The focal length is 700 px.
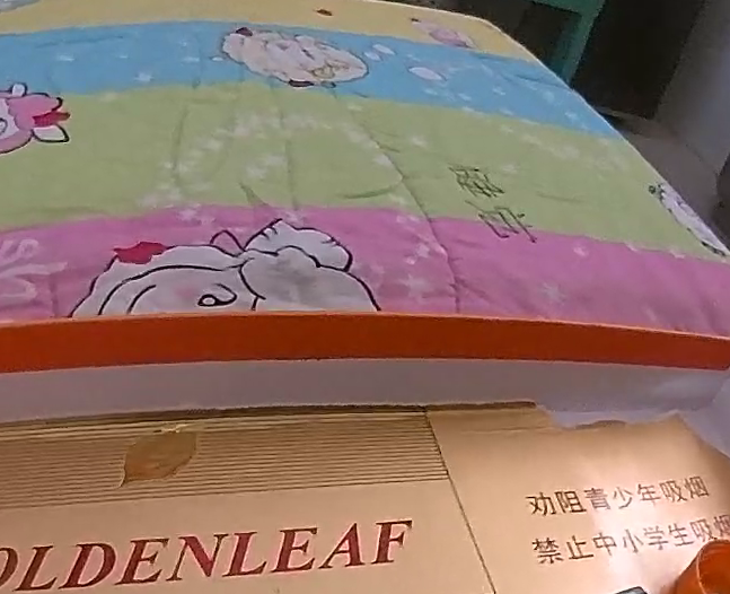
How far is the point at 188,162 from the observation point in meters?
0.283

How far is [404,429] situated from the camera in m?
0.183

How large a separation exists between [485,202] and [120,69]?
0.213 meters

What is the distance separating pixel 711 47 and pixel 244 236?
225.5cm

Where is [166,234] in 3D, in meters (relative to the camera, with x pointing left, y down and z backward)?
(0.068, -0.024, -0.238)

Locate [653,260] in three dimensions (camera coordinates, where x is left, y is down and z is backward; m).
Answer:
(-0.133, -0.023, -0.307)

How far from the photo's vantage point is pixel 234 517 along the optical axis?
15.1cm

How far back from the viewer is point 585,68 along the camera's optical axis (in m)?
1.982

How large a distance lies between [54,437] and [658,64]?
2258 millimetres

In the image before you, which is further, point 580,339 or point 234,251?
point 234,251

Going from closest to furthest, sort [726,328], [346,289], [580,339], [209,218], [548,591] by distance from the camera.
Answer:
1. [548,591]
2. [580,339]
3. [346,289]
4. [209,218]
5. [726,328]

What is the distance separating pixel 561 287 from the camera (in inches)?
10.43

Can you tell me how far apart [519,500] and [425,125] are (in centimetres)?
23.8

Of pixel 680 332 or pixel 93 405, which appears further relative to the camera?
pixel 680 332

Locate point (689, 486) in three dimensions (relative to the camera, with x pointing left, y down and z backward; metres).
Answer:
(-0.100, 0.053, -0.191)

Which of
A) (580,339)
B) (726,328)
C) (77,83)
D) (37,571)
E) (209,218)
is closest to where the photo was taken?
(37,571)

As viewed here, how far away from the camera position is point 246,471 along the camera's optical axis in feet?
0.533

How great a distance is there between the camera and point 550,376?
0.196 m

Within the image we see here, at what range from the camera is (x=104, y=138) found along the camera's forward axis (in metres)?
0.291

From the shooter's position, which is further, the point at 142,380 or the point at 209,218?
the point at 209,218

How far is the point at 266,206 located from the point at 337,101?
12.5 centimetres

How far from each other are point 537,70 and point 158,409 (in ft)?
1.455

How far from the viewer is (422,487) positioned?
17.0 centimetres
